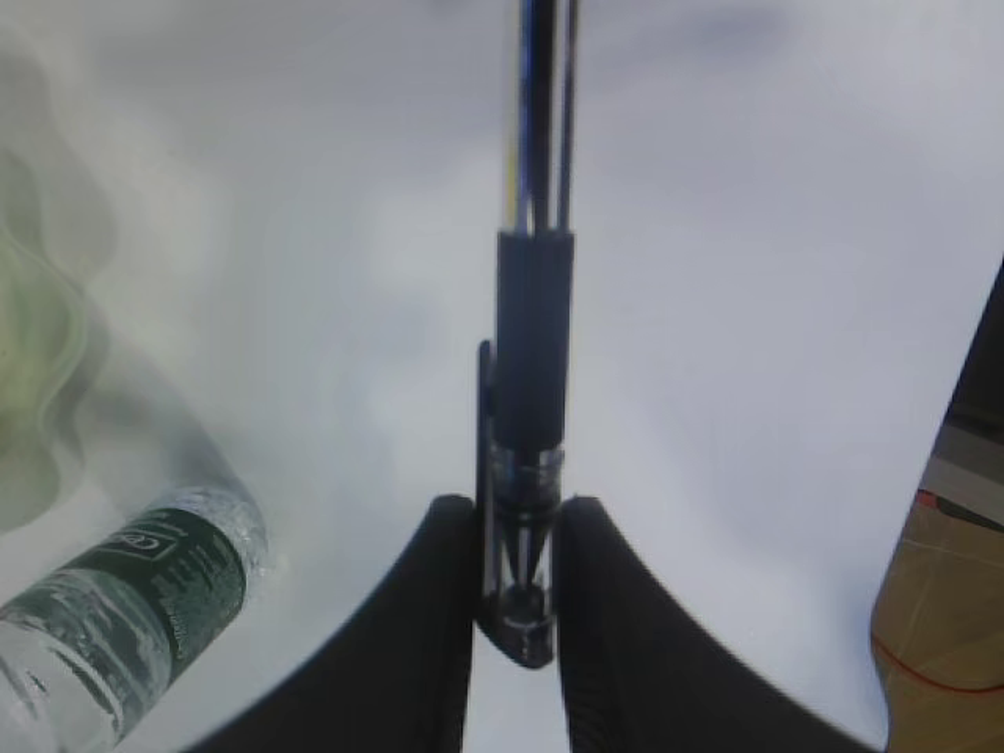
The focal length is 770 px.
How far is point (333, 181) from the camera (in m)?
0.311
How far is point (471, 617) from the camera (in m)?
0.106
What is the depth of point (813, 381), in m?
0.300
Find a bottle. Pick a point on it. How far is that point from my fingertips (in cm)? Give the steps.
Where the fingertips would meet: pixel (516, 553), depth: about 12.0 cm
Bottle: pixel (105, 631), depth: about 25.6 cm
Forward = object depth - fingertip depth = 25.6 - 12.0 = 13.6 cm
Right of the fingertips: about -13.3 cm
Down from the fingertips: about 6.1 cm
Total distance = sqrt(forward^2 + right^2 + down^2) = sqrt(13.6^2 + (-13.3)^2 + 6.1^2) = 20.0 cm
